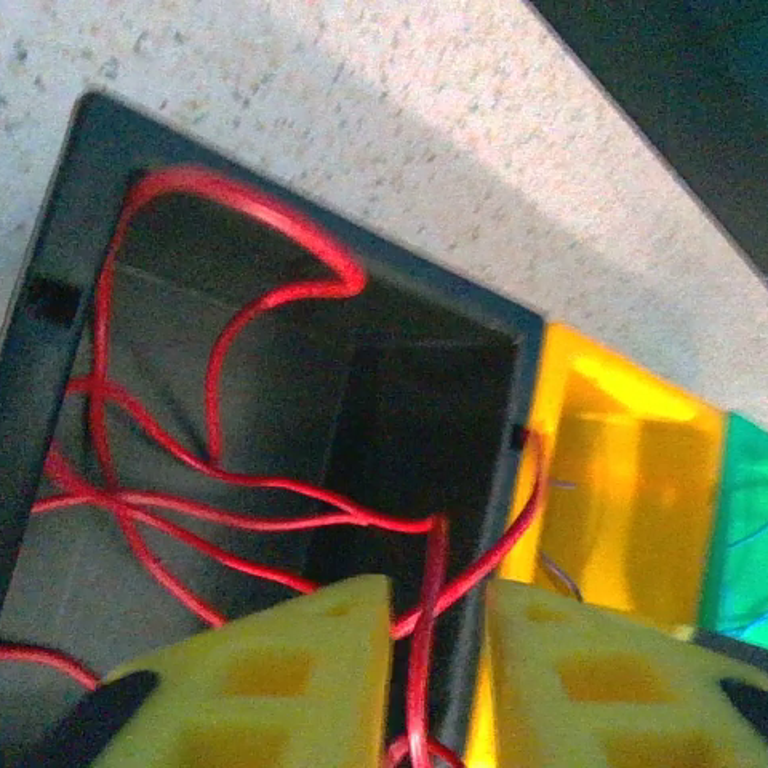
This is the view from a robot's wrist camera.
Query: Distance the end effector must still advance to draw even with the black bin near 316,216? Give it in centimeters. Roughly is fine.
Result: 6 centimeters
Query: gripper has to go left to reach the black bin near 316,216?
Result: Yes
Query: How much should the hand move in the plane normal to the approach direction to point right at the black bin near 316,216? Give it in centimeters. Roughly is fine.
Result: Left by 3 centimeters, up by 4 centimeters
